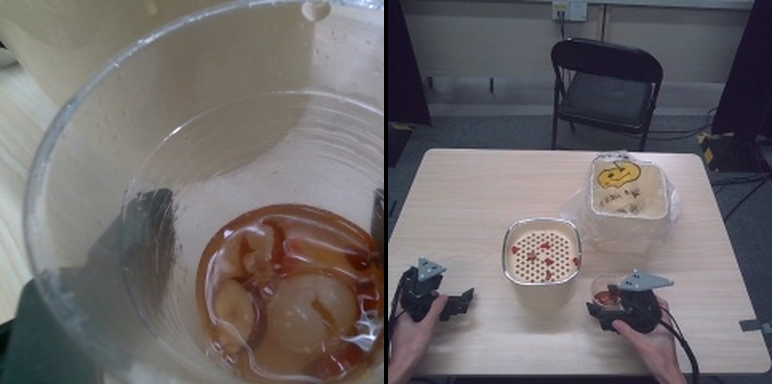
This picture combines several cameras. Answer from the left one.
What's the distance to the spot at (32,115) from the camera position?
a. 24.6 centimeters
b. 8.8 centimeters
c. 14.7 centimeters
a. 24.6 centimeters
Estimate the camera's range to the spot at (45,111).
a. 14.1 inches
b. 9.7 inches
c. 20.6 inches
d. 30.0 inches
b. 9.7 inches
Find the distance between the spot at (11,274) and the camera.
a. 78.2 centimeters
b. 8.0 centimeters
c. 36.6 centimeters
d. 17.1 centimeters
d. 17.1 centimeters
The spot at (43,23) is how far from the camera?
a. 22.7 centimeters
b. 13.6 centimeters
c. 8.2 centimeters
b. 13.6 centimeters
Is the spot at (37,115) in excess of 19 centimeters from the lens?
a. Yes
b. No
a. Yes
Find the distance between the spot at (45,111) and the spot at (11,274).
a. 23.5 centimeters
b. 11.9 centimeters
b. 11.9 centimeters
